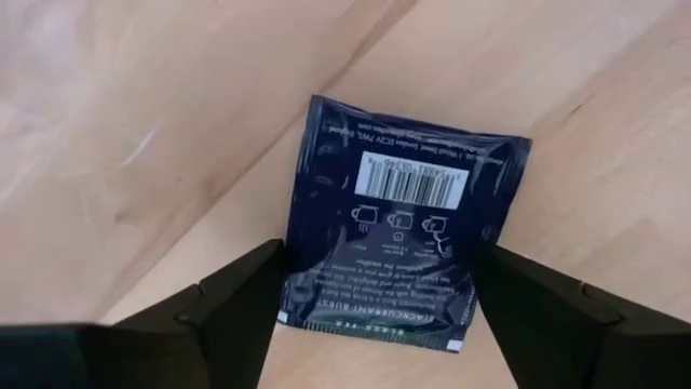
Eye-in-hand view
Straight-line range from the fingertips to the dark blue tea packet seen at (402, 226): 1.8 cm.
